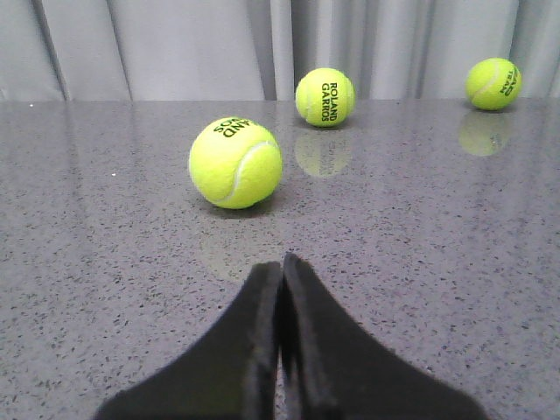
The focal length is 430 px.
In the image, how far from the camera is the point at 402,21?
602 millimetres

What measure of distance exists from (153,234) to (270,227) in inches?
3.20

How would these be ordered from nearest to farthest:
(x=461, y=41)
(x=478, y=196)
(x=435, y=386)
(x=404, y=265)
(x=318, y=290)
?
(x=435, y=386) → (x=318, y=290) → (x=404, y=265) → (x=478, y=196) → (x=461, y=41)

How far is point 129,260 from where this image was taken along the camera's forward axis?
10.65 inches

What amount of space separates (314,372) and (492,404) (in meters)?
0.14

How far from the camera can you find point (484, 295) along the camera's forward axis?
0.23 m

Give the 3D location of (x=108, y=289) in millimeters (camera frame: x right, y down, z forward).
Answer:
(-98, 56, 245)

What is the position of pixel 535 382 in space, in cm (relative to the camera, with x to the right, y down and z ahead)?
(10.8, 8.1, 18.3)

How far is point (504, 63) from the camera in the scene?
21.34 inches

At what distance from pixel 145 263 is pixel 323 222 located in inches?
4.87

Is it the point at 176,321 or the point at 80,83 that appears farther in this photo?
the point at 80,83

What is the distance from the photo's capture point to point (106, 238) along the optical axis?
11.62 inches

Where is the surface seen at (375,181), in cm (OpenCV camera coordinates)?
(8.3, -0.8, 37.3)

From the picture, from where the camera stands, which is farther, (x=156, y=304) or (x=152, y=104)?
(x=152, y=104)

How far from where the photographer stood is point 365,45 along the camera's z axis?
2.085ft

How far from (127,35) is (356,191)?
0.44 metres

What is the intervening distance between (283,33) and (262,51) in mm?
41

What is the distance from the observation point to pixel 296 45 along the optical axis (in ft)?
2.08

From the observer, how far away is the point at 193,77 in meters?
0.64

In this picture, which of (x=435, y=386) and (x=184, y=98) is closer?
(x=435, y=386)

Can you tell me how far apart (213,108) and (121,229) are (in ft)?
1.10

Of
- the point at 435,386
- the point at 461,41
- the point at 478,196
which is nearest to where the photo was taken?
the point at 435,386

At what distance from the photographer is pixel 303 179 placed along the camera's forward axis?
1.240 ft
